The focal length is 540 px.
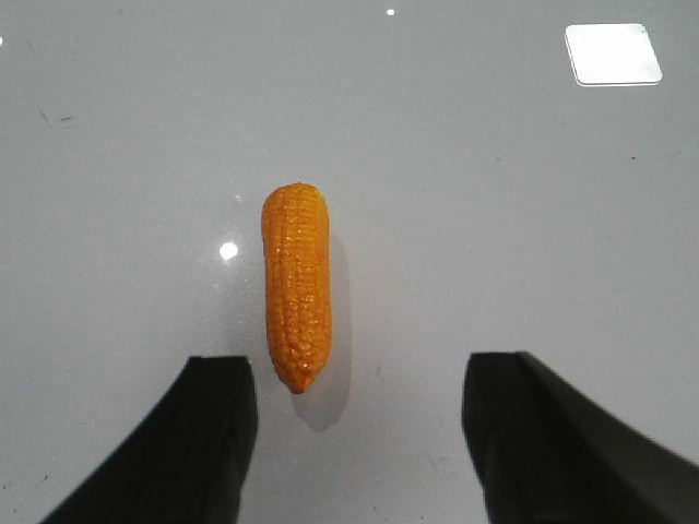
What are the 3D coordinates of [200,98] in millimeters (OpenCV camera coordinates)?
(-121, -126, 451)

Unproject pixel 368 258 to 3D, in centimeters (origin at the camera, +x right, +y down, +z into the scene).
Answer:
(1.6, 0.6, 37.0)

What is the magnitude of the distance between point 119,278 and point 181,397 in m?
0.299

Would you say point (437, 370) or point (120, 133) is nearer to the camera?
point (437, 370)

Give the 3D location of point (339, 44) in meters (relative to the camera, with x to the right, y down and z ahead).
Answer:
(-0.006, -0.182, 0.478)

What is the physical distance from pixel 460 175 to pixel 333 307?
14.1cm

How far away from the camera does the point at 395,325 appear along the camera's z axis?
34.5cm

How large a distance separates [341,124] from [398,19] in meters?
0.135

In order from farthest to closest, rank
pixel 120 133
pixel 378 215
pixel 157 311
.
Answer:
pixel 120 133 > pixel 378 215 > pixel 157 311

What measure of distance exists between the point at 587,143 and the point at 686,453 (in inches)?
8.81

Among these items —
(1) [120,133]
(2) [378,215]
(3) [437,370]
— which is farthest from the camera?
(1) [120,133]

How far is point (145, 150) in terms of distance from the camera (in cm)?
42.5

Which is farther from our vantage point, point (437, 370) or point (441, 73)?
point (441, 73)

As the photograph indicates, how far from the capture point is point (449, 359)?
332 mm

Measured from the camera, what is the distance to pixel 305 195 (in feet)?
1.132

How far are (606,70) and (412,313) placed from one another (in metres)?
0.276

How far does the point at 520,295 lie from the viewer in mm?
352

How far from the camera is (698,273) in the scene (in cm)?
35.5

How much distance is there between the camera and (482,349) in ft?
1.092

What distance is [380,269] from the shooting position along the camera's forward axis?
0.366 m

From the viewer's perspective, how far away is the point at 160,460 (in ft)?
0.271

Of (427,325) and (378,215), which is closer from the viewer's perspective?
(427,325)

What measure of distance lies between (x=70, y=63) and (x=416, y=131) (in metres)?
0.311
